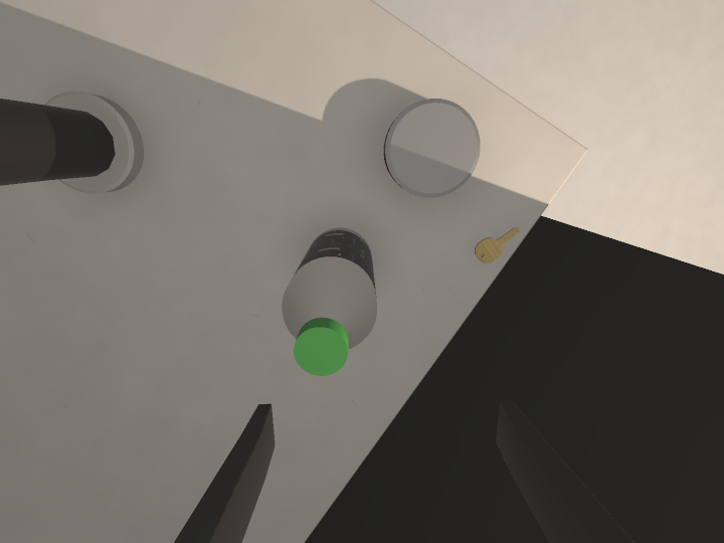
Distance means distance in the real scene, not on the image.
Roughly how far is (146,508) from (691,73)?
68.59 inches

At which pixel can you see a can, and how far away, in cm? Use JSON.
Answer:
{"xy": [431, 148], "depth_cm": 34.1}

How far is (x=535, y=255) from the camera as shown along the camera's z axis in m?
1.06

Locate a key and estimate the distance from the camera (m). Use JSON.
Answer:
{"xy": [493, 246], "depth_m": 0.399}

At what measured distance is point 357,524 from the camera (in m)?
1.19

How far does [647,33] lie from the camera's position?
1169 millimetres

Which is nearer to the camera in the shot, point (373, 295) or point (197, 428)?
point (373, 295)

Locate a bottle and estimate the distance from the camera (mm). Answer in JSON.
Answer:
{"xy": [331, 301], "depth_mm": 238}

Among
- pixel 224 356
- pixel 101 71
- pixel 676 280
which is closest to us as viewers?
pixel 101 71

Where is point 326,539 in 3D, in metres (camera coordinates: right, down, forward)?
(-0.124, 0.931, 1.341)

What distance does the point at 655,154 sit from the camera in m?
1.27

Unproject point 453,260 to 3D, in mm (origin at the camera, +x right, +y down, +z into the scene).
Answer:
(96, -11, 407)

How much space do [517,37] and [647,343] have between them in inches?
39.01

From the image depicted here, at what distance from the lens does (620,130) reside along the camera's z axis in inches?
49.08

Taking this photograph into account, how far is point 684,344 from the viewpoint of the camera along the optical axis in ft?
1.86

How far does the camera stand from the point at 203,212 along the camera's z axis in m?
0.39

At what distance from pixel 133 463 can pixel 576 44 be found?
1493mm

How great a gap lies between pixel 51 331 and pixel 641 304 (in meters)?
0.86

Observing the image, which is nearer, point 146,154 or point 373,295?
point 373,295

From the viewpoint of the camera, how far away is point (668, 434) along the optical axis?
1.722 ft
